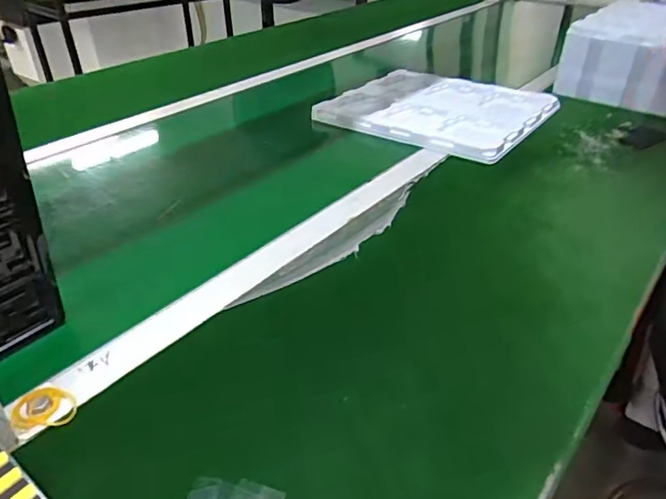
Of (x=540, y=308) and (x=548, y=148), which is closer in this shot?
(x=540, y=308)

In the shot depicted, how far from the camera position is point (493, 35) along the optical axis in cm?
166.0

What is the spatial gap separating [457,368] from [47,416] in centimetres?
30.9

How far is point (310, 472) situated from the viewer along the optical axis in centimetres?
35.3

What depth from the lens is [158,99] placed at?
1.13 m

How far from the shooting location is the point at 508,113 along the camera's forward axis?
0.82 metres

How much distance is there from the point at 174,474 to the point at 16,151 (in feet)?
0.81

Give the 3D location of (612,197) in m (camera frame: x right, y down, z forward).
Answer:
(0.332, -0.062, 0.634)

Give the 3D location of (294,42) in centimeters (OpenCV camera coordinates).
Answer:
(-9.9, -52.7, 136.3)

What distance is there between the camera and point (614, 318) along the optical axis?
1.441 ft

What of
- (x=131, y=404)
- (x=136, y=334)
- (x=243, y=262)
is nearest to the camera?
(x=131, y=404)

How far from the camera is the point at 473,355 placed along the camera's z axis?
43.4 centimetres

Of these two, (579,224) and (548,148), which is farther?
(548,148)

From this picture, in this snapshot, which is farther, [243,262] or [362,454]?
[243,262]

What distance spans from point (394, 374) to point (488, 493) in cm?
11.0

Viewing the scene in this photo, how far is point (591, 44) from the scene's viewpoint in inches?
34.49

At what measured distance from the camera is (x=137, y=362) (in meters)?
0.43

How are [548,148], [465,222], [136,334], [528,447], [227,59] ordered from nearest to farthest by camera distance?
[528,447] < [136,334] < [465,222] < [548,148] < [227,59]

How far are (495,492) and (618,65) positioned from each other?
0.78 m

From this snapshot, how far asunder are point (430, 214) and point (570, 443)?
1.018 ft

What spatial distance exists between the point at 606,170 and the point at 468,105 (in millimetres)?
254

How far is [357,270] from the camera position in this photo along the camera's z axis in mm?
527

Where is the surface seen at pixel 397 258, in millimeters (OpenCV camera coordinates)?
(66, 9, 544)
